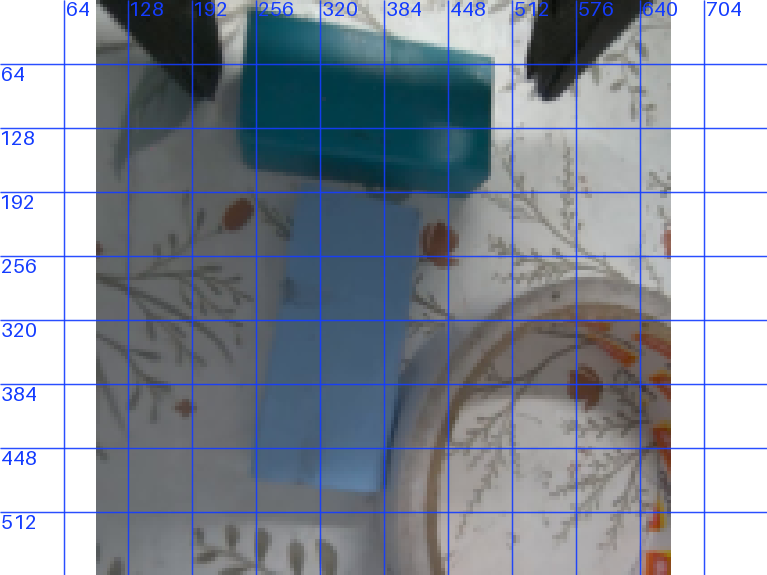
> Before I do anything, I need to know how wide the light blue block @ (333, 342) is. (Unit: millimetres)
I'd put it at 28 mm.
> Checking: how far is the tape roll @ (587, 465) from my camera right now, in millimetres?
Depth: 116 mm.
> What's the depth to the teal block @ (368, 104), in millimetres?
Roughly 96 mm.
